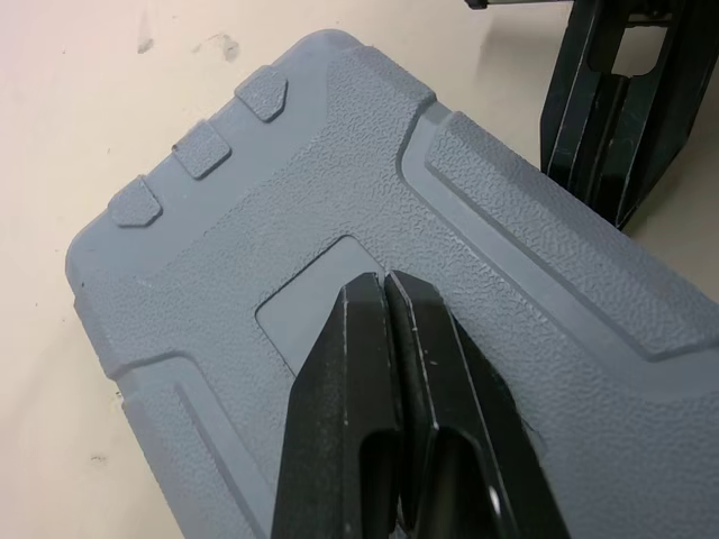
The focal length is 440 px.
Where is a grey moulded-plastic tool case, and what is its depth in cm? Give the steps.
Location: (333, 173)
Opposite edges: (71, 284), (689, 284)
Apparent size = 689 - 71 = 618 px
Actual size: about 14.7 cm
Depth = focal length * actual size / apparent size = 440 * 14.7 / 618 = 10.5 cm
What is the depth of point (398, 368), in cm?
6.8
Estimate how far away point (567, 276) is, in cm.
8.8
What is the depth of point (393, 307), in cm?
8.5
